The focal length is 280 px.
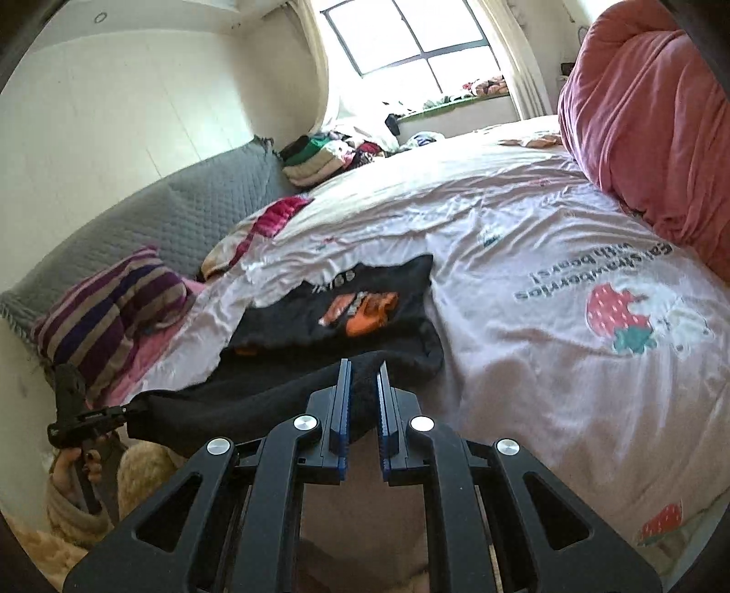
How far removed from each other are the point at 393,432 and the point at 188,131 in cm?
225.1

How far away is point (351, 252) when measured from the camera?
0.657m

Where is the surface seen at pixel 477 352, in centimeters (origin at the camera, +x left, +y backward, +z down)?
(-10.7, -24.2, 4.9)

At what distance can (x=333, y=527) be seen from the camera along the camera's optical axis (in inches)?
7.50

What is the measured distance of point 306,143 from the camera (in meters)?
1.910

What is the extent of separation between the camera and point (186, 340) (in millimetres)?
676

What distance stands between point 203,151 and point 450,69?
9.517 ft

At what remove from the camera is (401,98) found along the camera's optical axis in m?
2.684

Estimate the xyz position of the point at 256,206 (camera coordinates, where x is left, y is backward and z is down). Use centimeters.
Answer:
(68.6, -165.3, -60.3)

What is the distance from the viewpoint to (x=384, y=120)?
2.421 m

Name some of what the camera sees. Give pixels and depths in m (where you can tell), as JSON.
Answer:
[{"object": "grey padded headboard", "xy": [173, 215], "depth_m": 1.133}, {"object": "black garment", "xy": [346, 315], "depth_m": 0.413}, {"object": "striped cushion", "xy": [105, 319]}]

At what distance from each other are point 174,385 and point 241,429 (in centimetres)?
46.0

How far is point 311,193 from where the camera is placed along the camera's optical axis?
69.65 inches

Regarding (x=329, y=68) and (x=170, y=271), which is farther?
(x=329, y=68)

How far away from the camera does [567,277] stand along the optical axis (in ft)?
0.936

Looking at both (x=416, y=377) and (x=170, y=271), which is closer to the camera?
(x=416, y=377)

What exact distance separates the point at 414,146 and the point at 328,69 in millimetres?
1153

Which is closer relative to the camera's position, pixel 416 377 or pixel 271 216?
pixel 416 377
